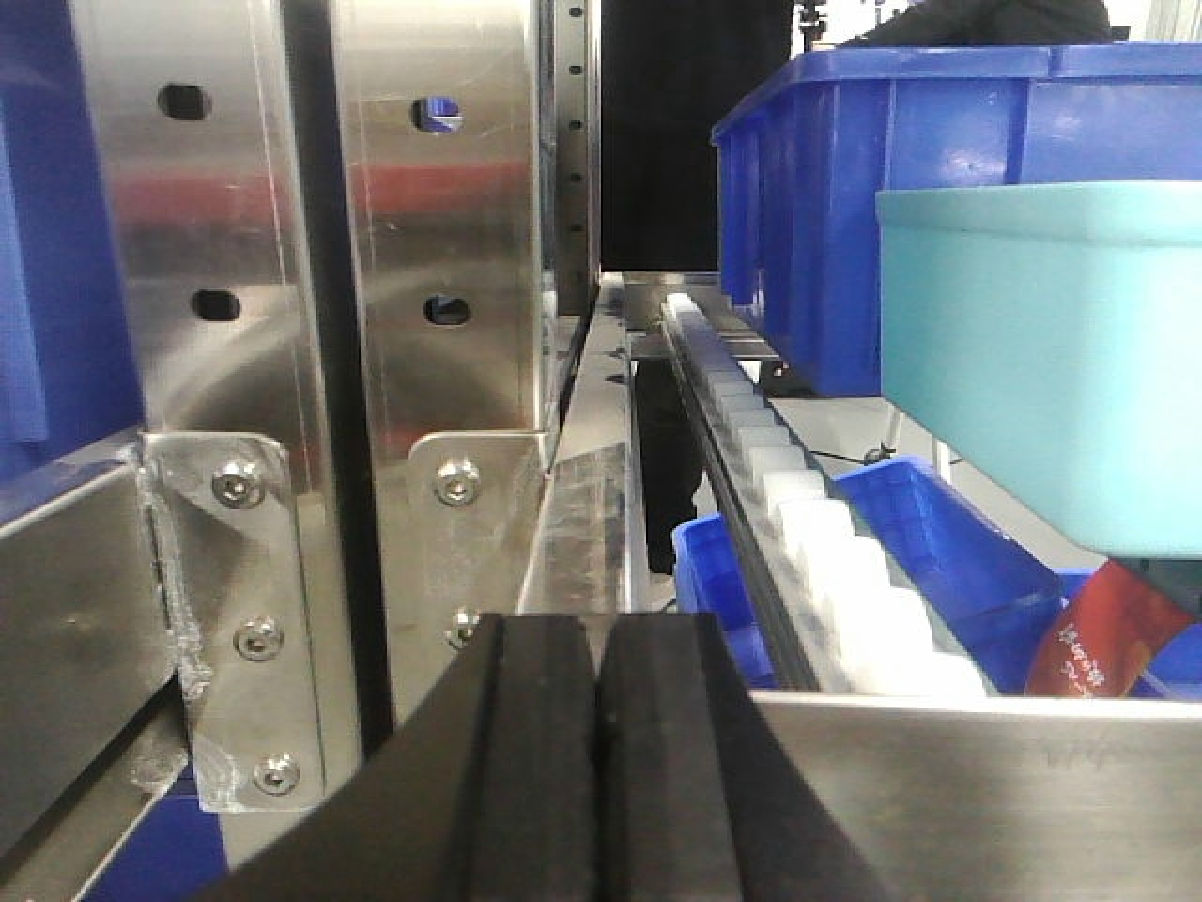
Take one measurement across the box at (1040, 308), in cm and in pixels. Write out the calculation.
Actual size ~ 10.1 cm
Edges: (1040, 186), (1040, 515)
Size in pixels = 515 - 186 = 329 px
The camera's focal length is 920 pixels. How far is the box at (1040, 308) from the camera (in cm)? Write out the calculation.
Distance = focal length * actual size / size in pixels = 920 * 10.1 / 329 = 28.2 cm
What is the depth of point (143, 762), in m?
0.279
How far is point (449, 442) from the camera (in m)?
0.267
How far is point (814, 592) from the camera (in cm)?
26.9
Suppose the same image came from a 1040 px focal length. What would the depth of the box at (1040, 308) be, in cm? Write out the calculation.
Distance = focal length * actual size / size in pixels = 1040 * 10.1 / 329 = 31.9 cm
